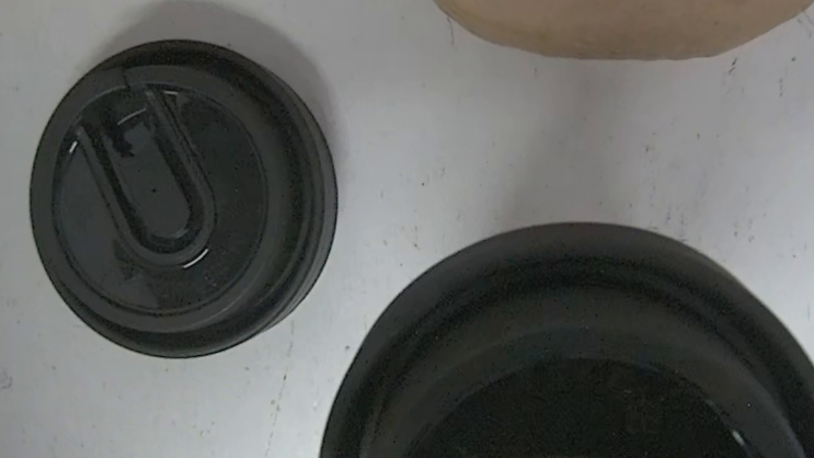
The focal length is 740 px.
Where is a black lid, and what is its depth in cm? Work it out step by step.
Location: (182, 168)
Edge pixels: (32, 198), (335, 198)
Size in pixels = 335 − 32 = 303 px
Physical size ≈ 8.7 cm
Distance from the camera = focal length × physical size ÷ size in pixels = 740 × 8.7 ÷ 303 = 21.2 cm
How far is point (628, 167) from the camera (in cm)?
22.7
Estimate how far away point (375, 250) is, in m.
0.234
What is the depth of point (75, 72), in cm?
24.1
